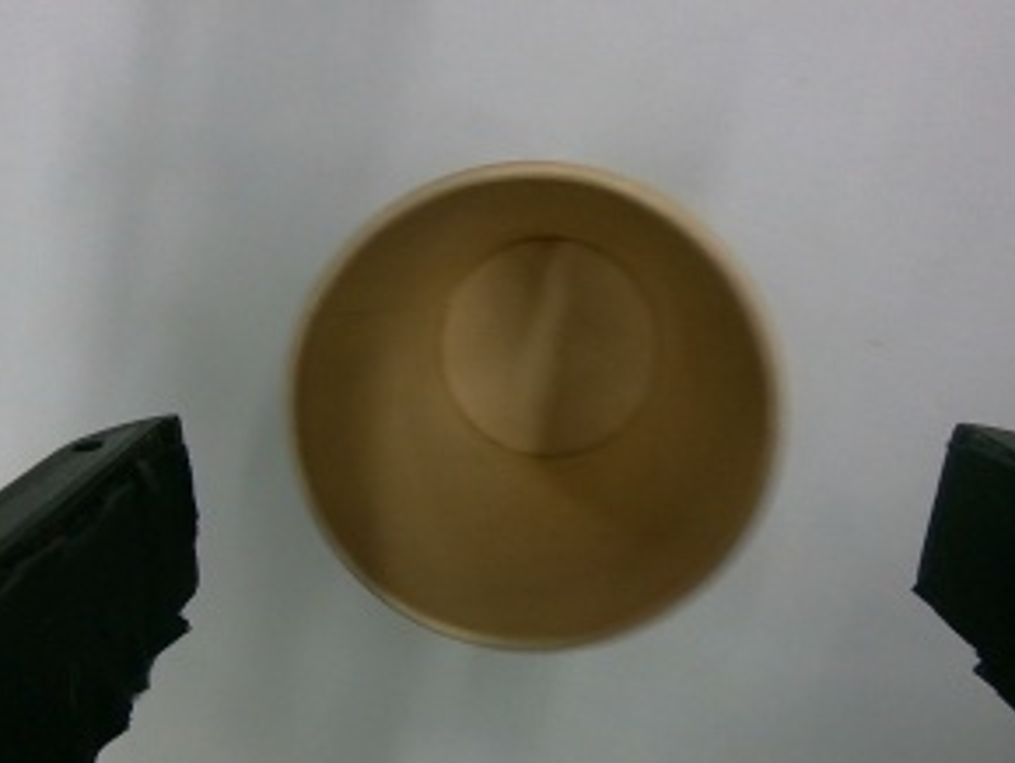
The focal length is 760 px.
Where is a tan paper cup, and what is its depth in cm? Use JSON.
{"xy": [533, 400], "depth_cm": 19.1}
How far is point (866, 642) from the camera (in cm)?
20.0
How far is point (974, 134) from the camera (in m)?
0.169
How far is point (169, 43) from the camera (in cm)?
18.4
